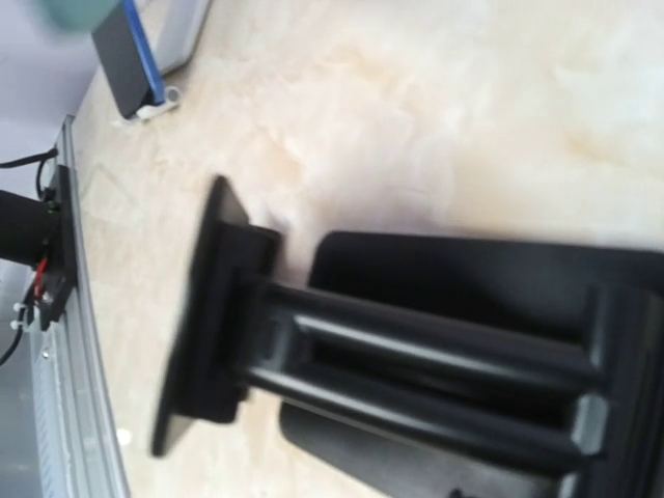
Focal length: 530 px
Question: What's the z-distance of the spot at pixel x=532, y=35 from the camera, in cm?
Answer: 14.0 cm.

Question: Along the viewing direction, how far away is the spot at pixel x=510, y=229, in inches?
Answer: 5.2 in.

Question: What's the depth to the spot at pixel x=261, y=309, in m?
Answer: 0.119 m.

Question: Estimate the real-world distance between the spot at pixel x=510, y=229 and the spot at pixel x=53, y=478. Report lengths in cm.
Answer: 35.9 cm.

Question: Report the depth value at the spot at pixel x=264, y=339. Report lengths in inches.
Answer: 4.6 in.

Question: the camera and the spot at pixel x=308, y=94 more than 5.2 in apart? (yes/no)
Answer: Yes.

